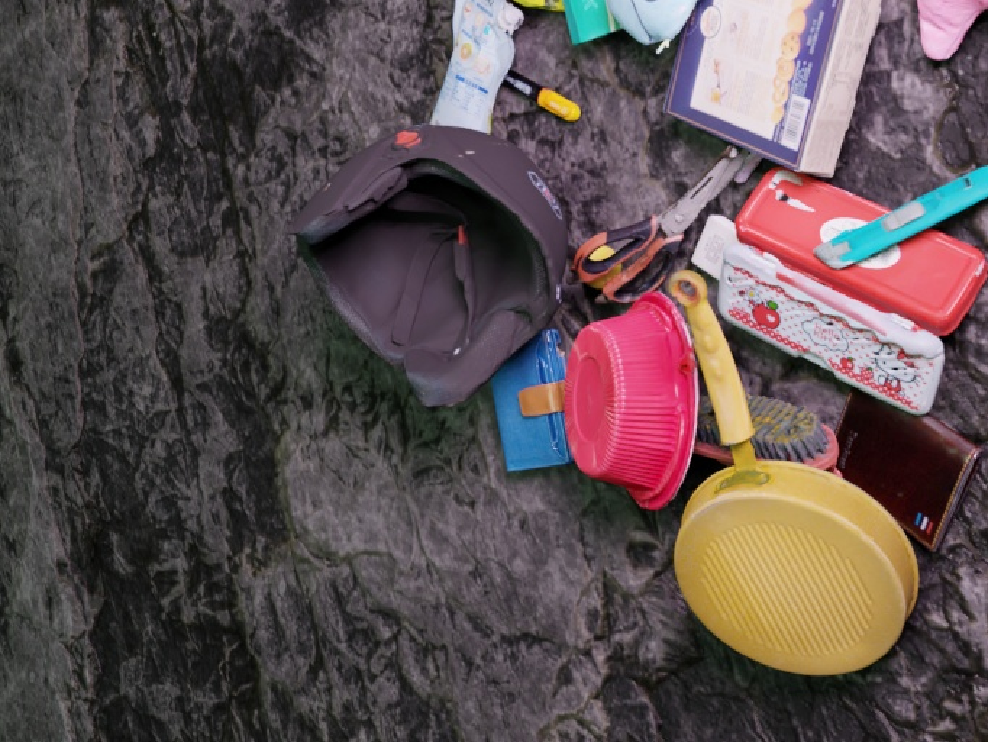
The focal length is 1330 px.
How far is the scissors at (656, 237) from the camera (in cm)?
116.1
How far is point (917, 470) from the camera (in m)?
1.053
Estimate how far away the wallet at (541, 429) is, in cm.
131.5
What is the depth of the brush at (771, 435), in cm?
111.6
